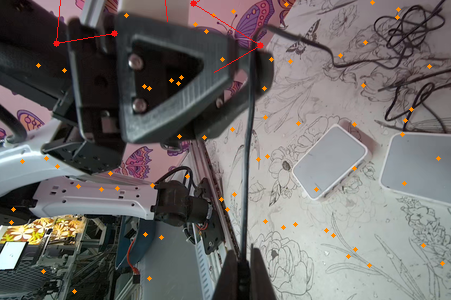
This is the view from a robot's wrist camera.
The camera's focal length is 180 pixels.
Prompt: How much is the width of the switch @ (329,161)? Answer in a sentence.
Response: In reality, the switch @ (329,161) is 3 in wide.

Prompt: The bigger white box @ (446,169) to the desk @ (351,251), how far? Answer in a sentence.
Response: The direct distance between the bigger white box @ (446,169) and the desk @ (351,251) works out to 5 in.

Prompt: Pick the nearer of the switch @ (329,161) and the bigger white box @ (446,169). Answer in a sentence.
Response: The switch @ (329,161) and the bigger white box @ (446,169) differ in depth, and the closer of them is the bigger white box.

